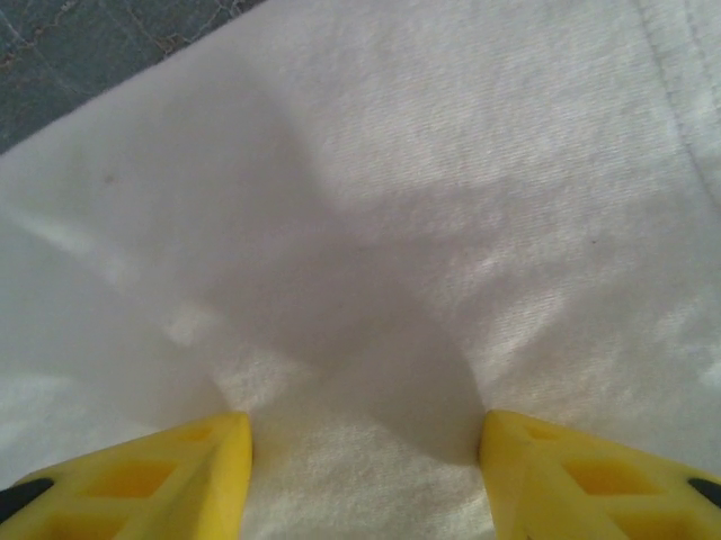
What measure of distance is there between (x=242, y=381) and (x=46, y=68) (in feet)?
0.27

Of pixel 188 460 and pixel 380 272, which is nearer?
pixel 188 460

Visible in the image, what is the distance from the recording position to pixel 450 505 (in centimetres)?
9.5

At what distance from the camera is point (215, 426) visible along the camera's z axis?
82 millimetres

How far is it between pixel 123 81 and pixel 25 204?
36 millimetres

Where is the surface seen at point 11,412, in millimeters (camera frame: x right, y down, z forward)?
(-84, 35, 103)

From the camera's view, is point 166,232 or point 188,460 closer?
point 188,460

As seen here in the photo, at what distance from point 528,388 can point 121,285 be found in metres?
0.09

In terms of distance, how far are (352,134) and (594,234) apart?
0.05 meters

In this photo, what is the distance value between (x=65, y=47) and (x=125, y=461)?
87mm

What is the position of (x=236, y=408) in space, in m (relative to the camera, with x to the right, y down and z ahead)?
(-0.029, 0.032, 0.098)

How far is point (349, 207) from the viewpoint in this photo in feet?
0.30

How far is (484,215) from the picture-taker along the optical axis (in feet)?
0.30

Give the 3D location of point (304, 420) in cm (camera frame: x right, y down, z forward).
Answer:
(-1.3, 3.4, 9.7)

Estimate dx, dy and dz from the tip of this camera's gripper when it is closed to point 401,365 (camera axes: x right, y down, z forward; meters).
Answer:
(0.007, -0.014, 0.001)

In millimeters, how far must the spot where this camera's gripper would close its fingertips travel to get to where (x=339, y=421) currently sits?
7

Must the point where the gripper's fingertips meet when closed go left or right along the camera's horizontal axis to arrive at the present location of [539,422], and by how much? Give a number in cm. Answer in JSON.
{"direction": "right", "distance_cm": 3.3}

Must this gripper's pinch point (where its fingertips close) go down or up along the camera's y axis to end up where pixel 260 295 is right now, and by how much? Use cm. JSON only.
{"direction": "up", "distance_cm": 2.9}

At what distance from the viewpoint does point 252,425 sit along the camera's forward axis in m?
0.10

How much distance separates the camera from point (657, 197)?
0.09 meters

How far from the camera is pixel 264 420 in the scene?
9.8 centimetres

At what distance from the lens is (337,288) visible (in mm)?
94

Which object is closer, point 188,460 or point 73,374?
point 188,460

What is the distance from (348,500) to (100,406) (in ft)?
0.20

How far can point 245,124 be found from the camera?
0.304ft
